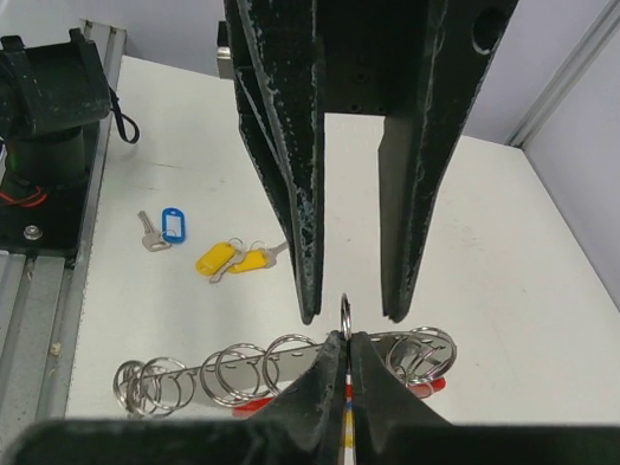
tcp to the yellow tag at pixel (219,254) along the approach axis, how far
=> 240 millimeters ahead.
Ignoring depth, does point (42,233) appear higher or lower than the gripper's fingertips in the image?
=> Point (42,233) is higher in the image.
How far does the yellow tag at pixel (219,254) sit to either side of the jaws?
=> 136 millimeters to the left, approximately.
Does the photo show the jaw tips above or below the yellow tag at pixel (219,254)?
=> In the photo, the jaw tips are below the yellow tag at pixel (219,254).
